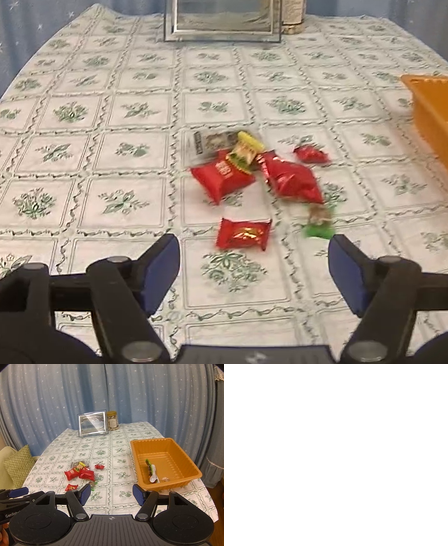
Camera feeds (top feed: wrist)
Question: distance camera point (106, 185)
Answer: about 0.395 m

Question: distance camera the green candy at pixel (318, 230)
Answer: about 0.346 m

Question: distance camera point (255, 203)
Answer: about 0.379 m

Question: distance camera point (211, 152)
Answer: about 0.411 m

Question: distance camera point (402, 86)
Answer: about 0.570 m

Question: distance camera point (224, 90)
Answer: about 0.545 m

